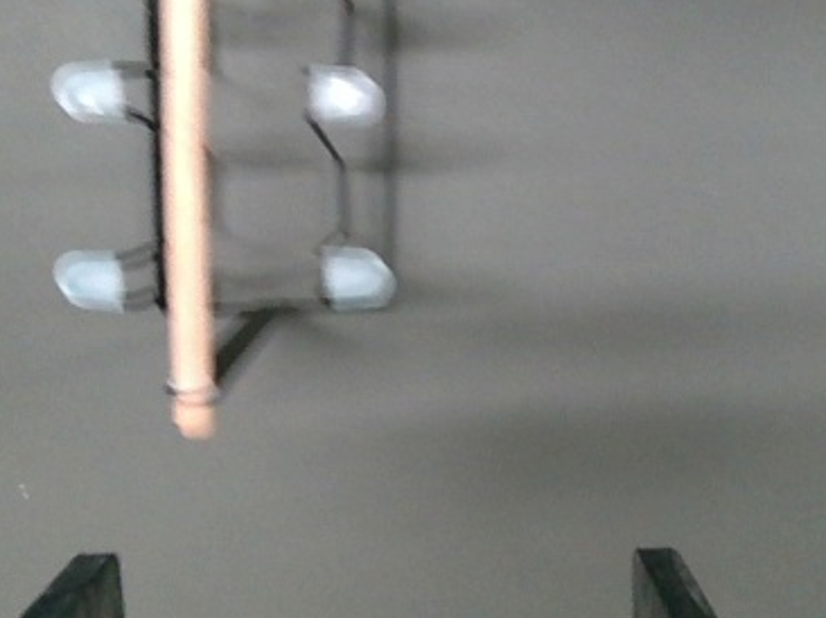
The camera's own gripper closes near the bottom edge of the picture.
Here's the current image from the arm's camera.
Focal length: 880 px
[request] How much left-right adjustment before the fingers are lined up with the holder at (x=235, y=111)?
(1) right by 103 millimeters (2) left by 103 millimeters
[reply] 2
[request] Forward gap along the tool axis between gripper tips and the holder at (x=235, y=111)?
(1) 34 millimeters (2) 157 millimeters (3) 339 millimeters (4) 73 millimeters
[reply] 3
